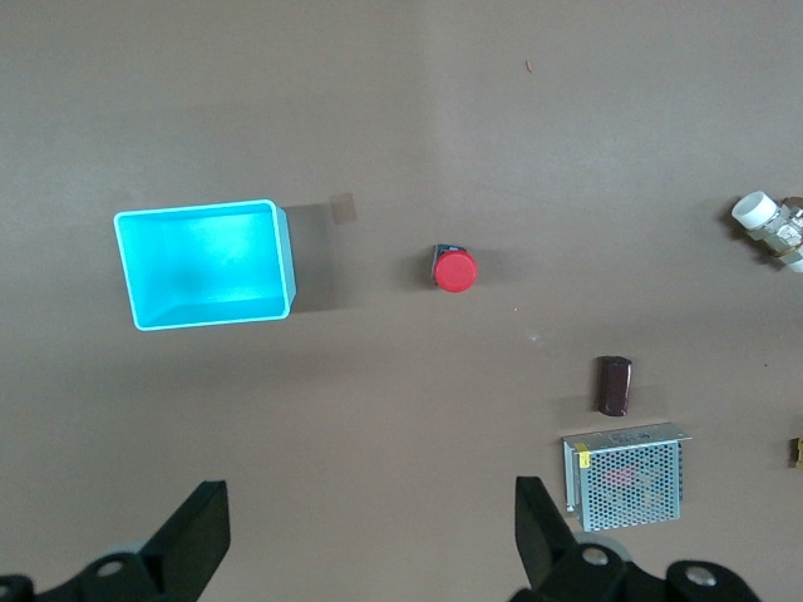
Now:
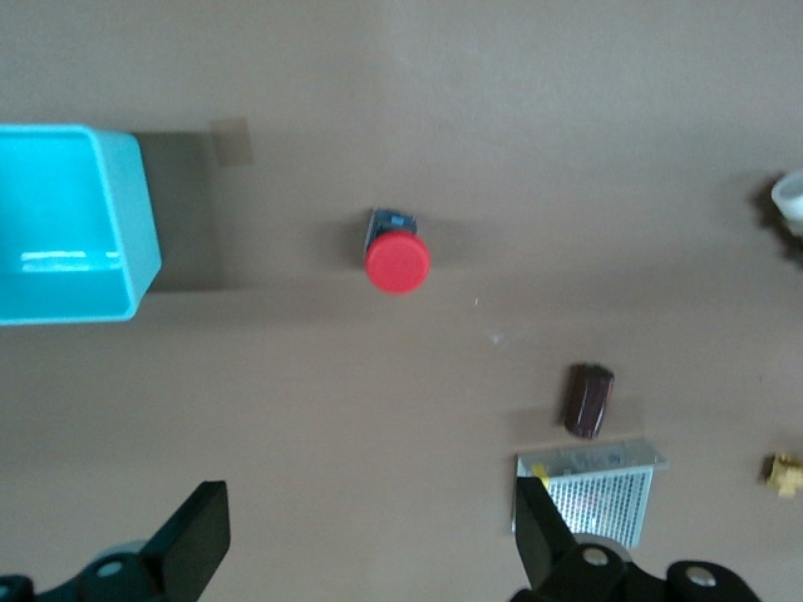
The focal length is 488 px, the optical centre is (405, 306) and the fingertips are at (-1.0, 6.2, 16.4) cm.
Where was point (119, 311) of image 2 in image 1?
[278, 313]
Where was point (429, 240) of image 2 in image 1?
[476, 260]
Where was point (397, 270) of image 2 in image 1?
[455, 275]
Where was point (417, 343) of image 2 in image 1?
[473, 343]
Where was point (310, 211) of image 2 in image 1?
[394, 249]
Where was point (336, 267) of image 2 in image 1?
[413, 287]
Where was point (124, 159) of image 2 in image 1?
[282, 221]
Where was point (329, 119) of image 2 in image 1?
[404, 188]
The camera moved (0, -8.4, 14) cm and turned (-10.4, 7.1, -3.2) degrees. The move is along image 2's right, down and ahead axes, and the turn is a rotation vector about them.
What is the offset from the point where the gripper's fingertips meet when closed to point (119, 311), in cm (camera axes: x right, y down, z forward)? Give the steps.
Match in image 1: (278, 313)
Lens distortion: small
With the camera's turn undone = (278, 313) rotated by (10.4, -7.1, 3.2) degrees = (211, 213)
Shift in y = 213 − 311 = -98 px
Pixels from centre = 213 − 306 = -93 px
Depth = (focal length × move down − pixels from centre × move ahead) ÷ shift = (488 × (-8.4) − (-93) × 14) ÷ (-98) = (-4099.2 − (-1302)) ÷ (-98) = -2797.2 ÷ (-98) = 28.5 cm
Right of the camera = (x − centre x) × depth ÷ focal length = (119 − 405) × 28.5 ÷ 488 = -16.7 cm
Down from the camera = (y − centre y) × depth ÷ focal length = (311 − 306) × 28.5 ÷ 488 = 0.3 cm
From the fingertips = (right, down, depth) − fingertips = (-16.7, 0.3, 28.5) − (-1.0, 6.2, 16.4) = (-15.7, -5.9, 12.1) cm
Between the fingers? no
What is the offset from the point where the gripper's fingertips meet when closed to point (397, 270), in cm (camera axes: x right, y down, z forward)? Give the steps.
Match in image 1: (455, 275)
Lens distortion: small
With the camera's turn undone = (455, 275) rotated by (10.4, -7.1, 3.2) degrees = (399, 186)
Shift in y = 186 − 270 = -84 px
Pixels from centre = 186 − 306 = -120 px
Depth = (focal length × move down − pixels from centre × move ahead) ÷ shift = (488 × (-8.4) − (-120) × 14) ÷ (-84) = (-4099.2 − (-1680)) ÷ (-84) = -2419.2 ÷ (-84) = 28.8 cm
Right of the camera = (x − centre x) × depth ÷ focal length = (397 − 405) × 28.8 ÷ 488 = -0.5 cm
Down from the camera = (y − centre y) × depth ÷ focal length = (270 − 306) × 28.8 ÷ 488 = -2.1 cm
From the fingertips = (right, down, depth) − fingertips = (-0.5, -2.1, 28.8) − (-1.0, 6.2, 16.4) = (0.5, -8.3, 12.4) cm
Between the fingers? no
